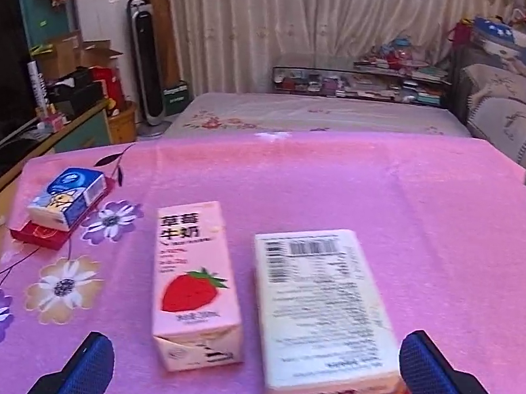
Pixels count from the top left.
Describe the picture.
Several cartons and boxes sit on a pink floral tablecloth in a cluttered room, with a bed or covered surface and curtains behind and dark blue gripper tips at the lower edges.
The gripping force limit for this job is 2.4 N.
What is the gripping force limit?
2.4 N
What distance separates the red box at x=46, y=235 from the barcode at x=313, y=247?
Approximately 243 mm
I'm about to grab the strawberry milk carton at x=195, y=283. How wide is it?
Approximately 46 mm
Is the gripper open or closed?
The gripper is open.
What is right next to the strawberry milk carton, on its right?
A white box with a barcode and printed text is next to it.
